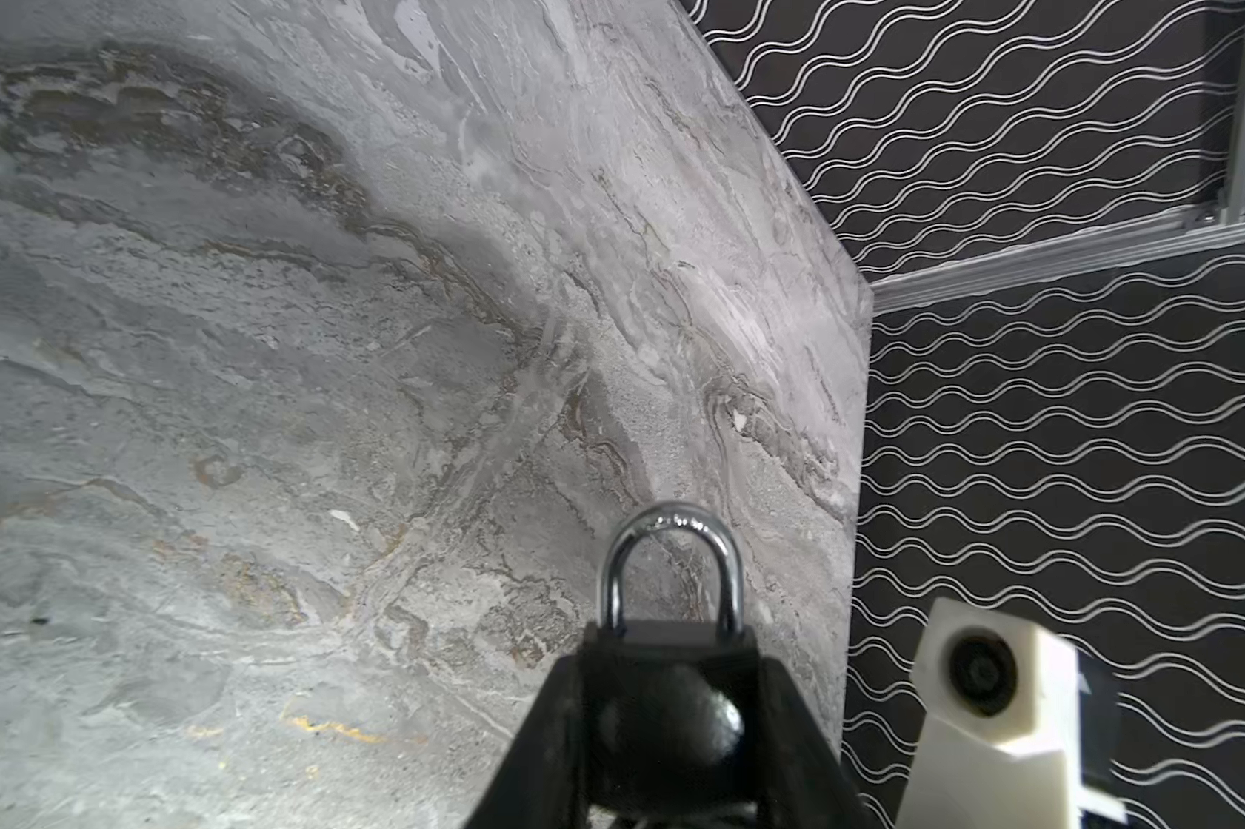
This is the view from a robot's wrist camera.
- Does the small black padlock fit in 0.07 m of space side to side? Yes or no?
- yes
